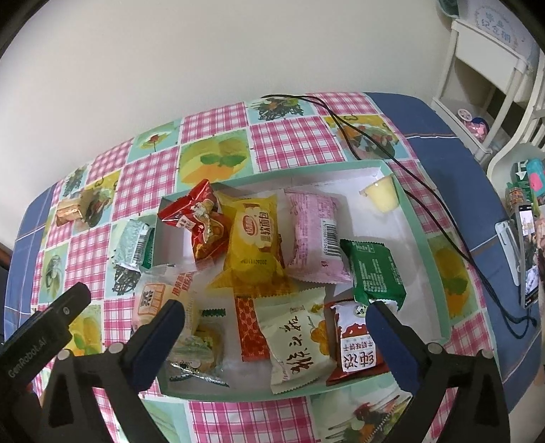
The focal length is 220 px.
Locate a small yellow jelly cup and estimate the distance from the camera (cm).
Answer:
(381, 196), 22.8 cm

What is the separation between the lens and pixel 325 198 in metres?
0.222

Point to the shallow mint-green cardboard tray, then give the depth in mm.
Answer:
(420, 236), 199 mm

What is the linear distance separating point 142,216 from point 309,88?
0.389m

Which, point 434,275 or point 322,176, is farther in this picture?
point 322,176

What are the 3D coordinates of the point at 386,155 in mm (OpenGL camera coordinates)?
(170, 102, -289)

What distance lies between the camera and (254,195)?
0.877ft

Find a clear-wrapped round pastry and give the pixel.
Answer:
[163,300]

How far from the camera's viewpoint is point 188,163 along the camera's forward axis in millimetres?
309

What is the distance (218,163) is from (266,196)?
3.77 inches

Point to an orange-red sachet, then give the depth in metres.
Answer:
[250, 328], 0.184 metres

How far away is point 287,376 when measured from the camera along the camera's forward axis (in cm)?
14.8

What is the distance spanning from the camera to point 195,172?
0.298 metres

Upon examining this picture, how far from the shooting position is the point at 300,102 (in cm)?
36.5

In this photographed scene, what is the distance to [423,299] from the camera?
18.3cm

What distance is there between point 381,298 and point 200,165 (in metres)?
0.285

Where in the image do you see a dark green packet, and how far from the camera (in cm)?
(376, 271), 16.8 cm

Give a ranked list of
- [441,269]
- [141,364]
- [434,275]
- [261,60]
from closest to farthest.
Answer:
[141,364]
[434,275]
[441,269]
[261,60]

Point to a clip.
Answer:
(507,251)

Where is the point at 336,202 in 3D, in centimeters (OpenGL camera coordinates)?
(7.6, 2.3, -25.2)

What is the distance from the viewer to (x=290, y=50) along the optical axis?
1.041ft

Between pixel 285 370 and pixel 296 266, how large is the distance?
9.2 cm

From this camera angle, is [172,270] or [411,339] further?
[172,270]
